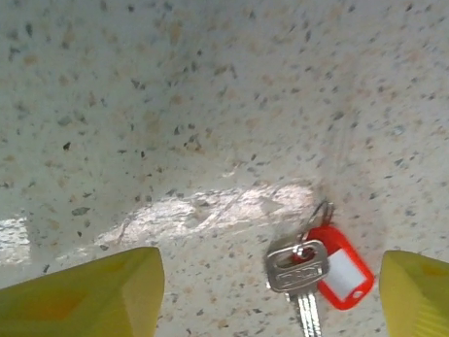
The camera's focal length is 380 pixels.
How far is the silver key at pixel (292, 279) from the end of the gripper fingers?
approximately 2.2 inches
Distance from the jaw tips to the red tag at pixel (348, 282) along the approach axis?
approximately 1.7 inches
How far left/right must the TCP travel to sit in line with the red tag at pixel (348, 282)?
1.3 inches right
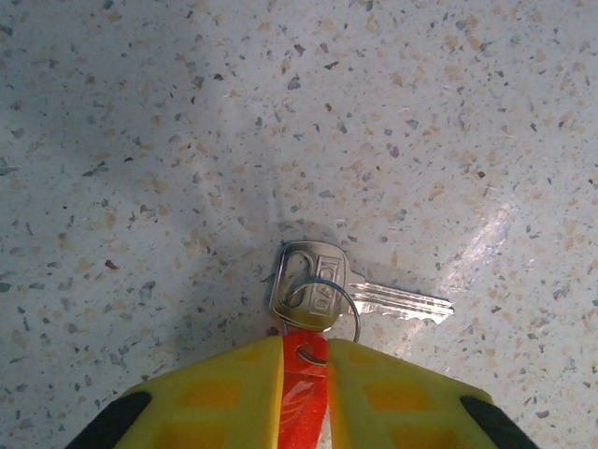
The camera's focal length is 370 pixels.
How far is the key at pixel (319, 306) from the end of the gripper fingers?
approximately 0.6 inches
